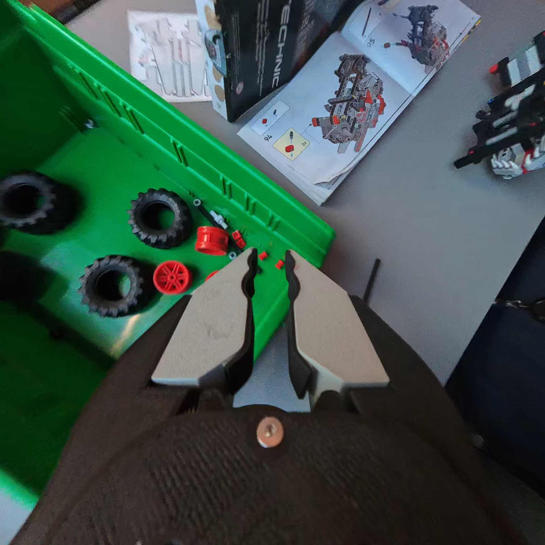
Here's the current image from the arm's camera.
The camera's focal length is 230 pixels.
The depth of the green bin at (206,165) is 0.174 m.
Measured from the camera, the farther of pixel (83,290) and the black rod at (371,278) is the black rod at (371,278).
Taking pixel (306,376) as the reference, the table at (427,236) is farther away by 0.207 m.
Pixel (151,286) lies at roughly 0.213 m from the camera.
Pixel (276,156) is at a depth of 0.261 m.
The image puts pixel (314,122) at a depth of 0.273 m.
